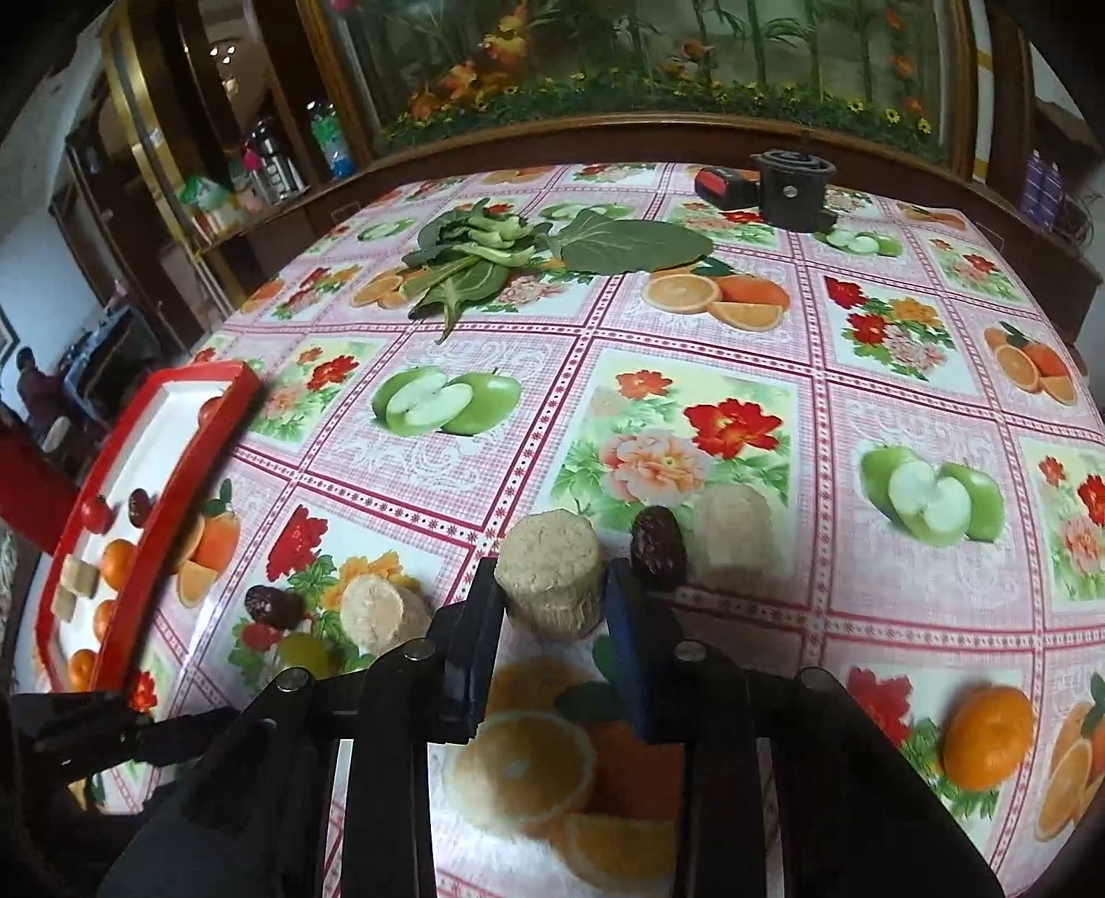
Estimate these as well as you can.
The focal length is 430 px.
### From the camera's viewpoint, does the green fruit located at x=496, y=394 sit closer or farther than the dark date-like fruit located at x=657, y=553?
farther

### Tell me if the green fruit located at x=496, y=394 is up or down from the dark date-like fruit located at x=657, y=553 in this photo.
up

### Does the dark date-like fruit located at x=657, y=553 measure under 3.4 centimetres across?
yes

